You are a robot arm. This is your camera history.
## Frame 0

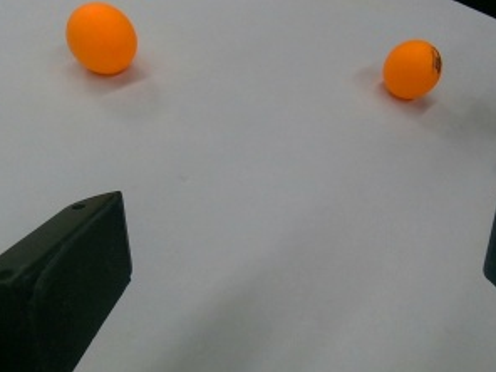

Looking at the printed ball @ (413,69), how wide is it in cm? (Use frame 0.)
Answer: ~3.9cm.
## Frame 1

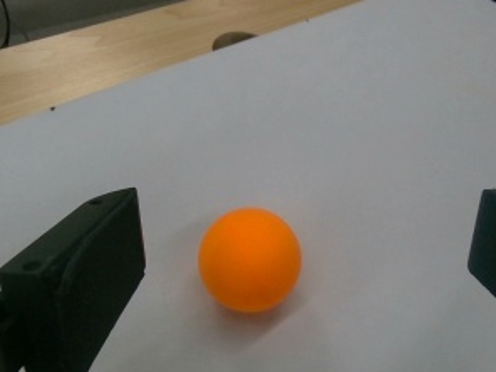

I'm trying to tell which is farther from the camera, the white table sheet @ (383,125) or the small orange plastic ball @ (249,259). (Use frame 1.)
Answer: The white table sheet.
